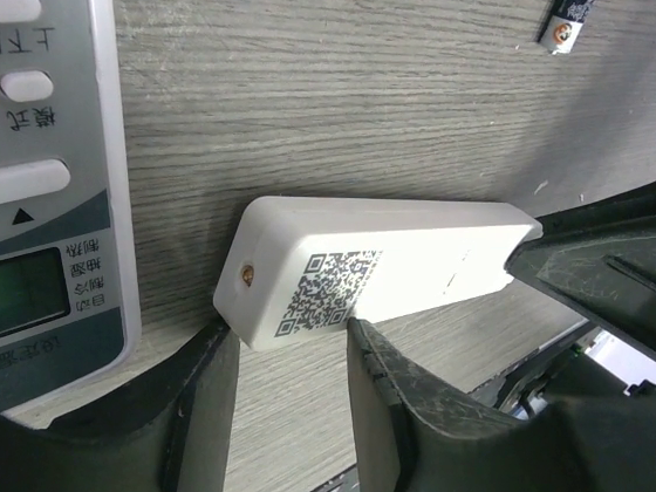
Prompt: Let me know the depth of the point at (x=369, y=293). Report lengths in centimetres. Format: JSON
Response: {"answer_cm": 14.9}

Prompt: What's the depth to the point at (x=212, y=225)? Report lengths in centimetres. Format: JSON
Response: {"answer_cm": 12.2}

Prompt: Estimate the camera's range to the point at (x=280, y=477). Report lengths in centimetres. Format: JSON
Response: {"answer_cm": 24.6}

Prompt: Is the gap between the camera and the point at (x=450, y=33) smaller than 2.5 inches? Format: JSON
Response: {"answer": false}

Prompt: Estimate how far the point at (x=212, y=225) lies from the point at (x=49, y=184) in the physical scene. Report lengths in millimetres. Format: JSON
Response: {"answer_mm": 48}

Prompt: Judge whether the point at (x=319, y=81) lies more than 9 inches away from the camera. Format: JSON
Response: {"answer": false}

